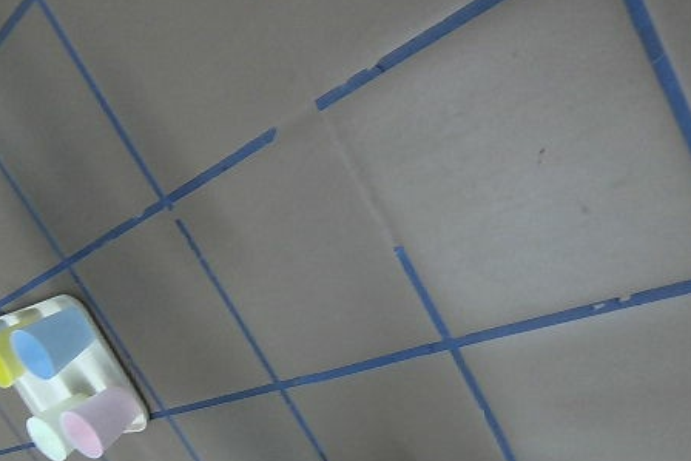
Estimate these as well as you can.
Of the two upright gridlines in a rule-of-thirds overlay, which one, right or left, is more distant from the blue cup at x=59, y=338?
right

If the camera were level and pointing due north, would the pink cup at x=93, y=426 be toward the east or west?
west

